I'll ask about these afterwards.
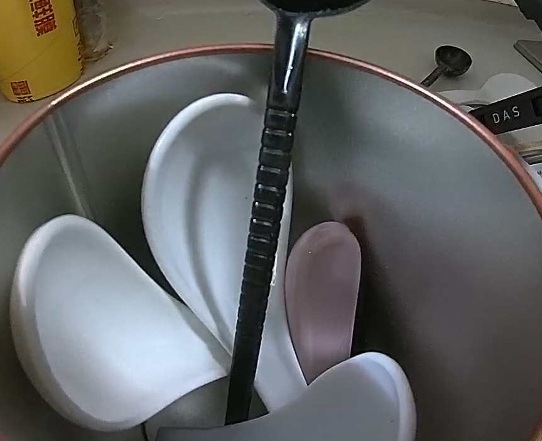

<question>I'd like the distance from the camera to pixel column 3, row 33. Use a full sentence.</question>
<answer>The range from the camera to pixel column 3, row 33 is 22.5 centimeters.</answer>
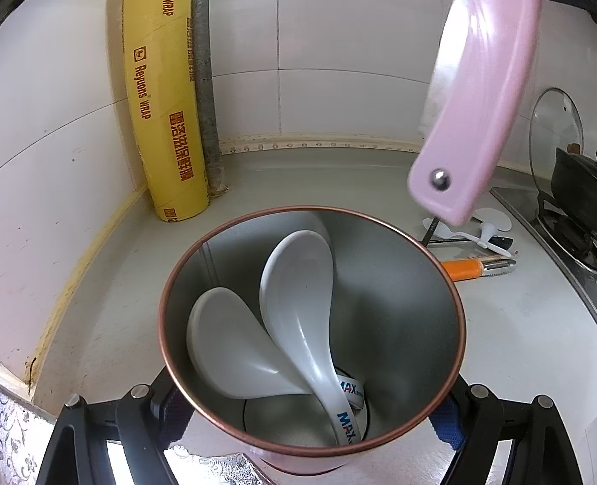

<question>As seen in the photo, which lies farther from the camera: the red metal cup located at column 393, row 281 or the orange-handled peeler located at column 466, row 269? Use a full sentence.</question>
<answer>Looking at the red metal cup located at column 393, row 281 and the orange-handled peeler located at column 466, row 269, the one further back is the orange-handled peeler.</answer>
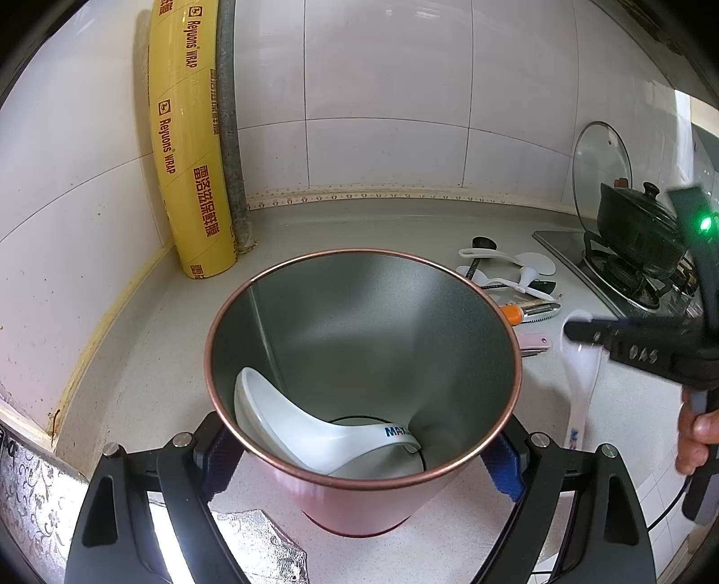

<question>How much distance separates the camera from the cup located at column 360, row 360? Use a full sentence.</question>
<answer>The camera is separated from the cup located at column 360, row 360 by 13.5 centimeters.</answer>
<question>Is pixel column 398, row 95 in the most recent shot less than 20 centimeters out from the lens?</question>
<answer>No.</answer>
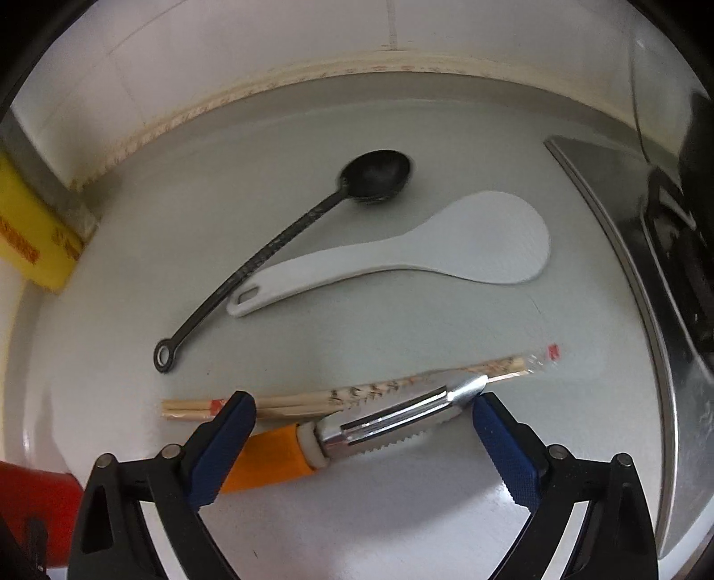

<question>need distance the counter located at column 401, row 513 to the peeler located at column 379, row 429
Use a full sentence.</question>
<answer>From the counter located at column 401, row 513 to the peeler located at column 379, row 429 it is 4.4 centimeters.</answer>
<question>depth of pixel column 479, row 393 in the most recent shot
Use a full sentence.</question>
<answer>The distance between the lens and pixel column 479, row 393 in the most recent shot is 10.7 centimeters.</answer>
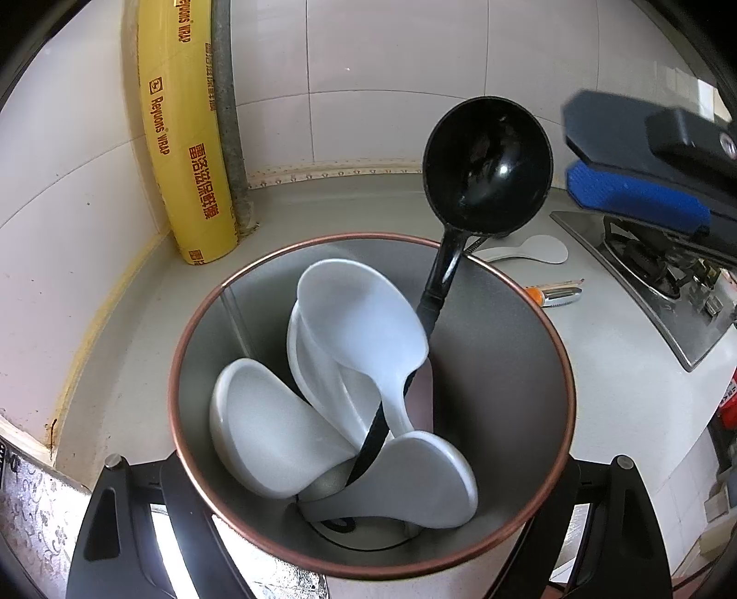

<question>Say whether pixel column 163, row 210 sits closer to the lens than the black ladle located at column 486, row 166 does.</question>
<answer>No.</answer>
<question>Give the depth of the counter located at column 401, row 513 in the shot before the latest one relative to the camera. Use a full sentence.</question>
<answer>The counter located at column 401, row 513 in the shot before the latest one appears at a camera distance of 9.7 centimeters.</answer>
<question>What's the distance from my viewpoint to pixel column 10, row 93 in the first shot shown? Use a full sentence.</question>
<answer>The estimated depth of pixel column 10, row 93 in the first shot shown from the camera is 27.1 centimeters.</answer>
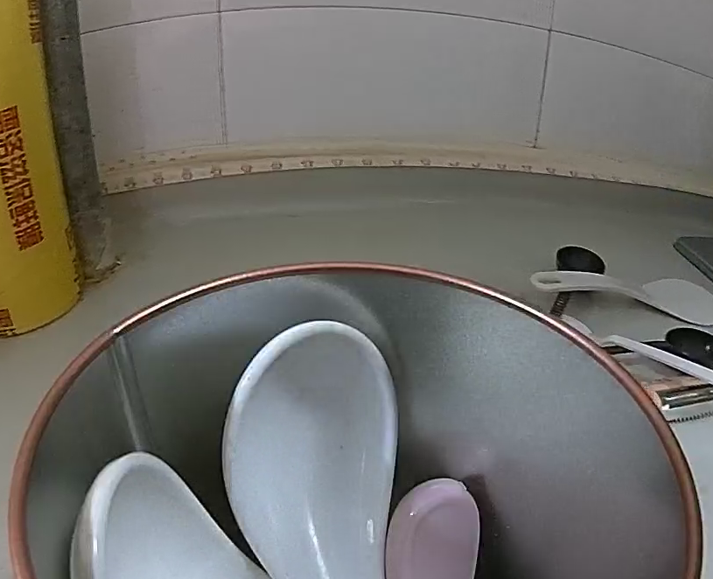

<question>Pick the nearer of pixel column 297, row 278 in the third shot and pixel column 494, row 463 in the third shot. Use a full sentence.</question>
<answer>In the depth comparison of pixel column 297, row 278 in the third shot and pixel column 494, row 463 in the third shot, the closer one is pixel column 494, row 463 in the third shot.</answer>
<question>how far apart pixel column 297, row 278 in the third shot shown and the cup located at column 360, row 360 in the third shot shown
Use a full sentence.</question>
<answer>Going straight from pixel column 297, row 278 in the third shot shown to the cup located at column 360, row 360 in the third shot shown covers 5.2 centimeters.</answer>
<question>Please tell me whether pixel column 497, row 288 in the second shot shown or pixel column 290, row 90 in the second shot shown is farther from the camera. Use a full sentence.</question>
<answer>Seen from the camera, of pixel column 497, row 288 in the second shot shown and pixel column 290, row 90 in the second shot shown the further one is pixel column 290, row 90 in the second shot shown.</answer>
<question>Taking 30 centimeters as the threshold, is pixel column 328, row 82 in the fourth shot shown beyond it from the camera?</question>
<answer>No.</answer>
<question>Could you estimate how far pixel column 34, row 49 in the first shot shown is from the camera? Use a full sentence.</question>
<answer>The camera's distance to pixel column 34, row 49 in the first shot shown comes out to 24.7 centimeters.</answer>
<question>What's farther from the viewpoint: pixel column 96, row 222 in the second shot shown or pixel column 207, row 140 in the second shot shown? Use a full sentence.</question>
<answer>Of pixel column 96, row 222 in the second shot shown and pixel column 207, row 140 in the second shot shown, the more distant from the viewpoint is pixel column 207, row 140 in the second shot shown.</answer>
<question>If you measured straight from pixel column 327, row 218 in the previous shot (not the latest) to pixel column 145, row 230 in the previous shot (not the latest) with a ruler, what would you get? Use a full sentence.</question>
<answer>The vector from pixel column 327, row 218 in the previous shot (not the latest) to pixel column 145, row 230 in the previous shot (not the latest) has a length of 26.0 centimeters.</answer>
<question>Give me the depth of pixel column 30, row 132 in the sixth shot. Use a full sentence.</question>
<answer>The distance between the lens and pixel column 30, row 132 in the sixth shot is 27.9 centimeters.</answer>
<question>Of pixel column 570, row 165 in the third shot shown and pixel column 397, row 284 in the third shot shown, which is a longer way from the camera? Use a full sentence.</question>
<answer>Of pixel column 570, row 165 in the third shot shown and pixel column 397, row 284 in the third shot shown, the one with the larger depth is pixel column 570, row 165 in the third shot shown.</answer>
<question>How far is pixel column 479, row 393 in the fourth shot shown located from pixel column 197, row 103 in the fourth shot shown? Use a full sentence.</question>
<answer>The 3D distance between pixel column 479, row 393 in the fourth shot shown and pixel column 197, row 103 in the fourth shot shown comes to 35.6 centimeters.</answer>
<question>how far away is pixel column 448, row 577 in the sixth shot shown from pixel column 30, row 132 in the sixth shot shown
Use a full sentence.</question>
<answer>The direct distance between pixel column 30, row 132 in the sixth shot shown and pixel column 448, row 577 in the sixth shot shown works out to 32.7 centimeters.</answer>
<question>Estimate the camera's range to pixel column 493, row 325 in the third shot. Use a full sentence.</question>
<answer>Pixel column 493, row 325 in the third shot lies at roughly 8.8 centimeters from the camera.</answer>
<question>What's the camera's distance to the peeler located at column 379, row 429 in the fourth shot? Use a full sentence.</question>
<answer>The camera's distance to the peeler located at column 379, row 429 in the fourth shot comes out to 10.0 centimeters.</answer>
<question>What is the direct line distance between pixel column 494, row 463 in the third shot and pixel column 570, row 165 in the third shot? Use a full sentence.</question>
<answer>The real-world distance between pixel column 494, row 463 in the third shot and pixel column 570, row 165 in the third shot is approximately 70.8 centimeters.</answer>
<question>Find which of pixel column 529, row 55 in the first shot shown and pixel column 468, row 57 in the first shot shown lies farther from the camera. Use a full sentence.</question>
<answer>Comparing pixel column 529, row 55 in the first shot shown with pixel column 468, row 57 in the first shot shown, the object at greater depth is pixel column 529, row 55 in the first shot shown.</answer>
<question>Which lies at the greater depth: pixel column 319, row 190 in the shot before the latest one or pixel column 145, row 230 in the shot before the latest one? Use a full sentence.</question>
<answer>Measured from the camera, the farther of pixel column 319, row 190 in the shot before the latest one and pixel column 145, row 230 in the shot before the latest one is pixel column 319, row 190 in the shot before the latest one.</answer>
